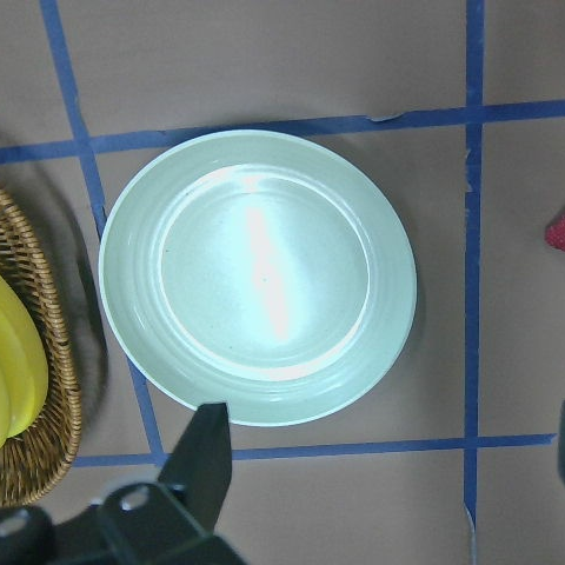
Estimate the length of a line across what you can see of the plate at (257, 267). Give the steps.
Physical span ≈ 19.5 cm
Edge pixels: (106, 226), (409, 327)
Span in the image = √((409 − 106)² + (327 − 226)²) = 319 px
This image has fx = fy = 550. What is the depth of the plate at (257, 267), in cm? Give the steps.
Distance = focal length × physical span ÷ span in the image = 550 × 19.5 ÷ 319 = 33.6 cm
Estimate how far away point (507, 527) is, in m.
0.442
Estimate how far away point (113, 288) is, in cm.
34.7
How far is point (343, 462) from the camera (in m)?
0.419
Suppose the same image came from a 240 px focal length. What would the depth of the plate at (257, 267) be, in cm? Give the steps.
Distance = focal length × physical span ÷ span in the image = 240 × 19.5 ÷ 319 = 14.7 cm
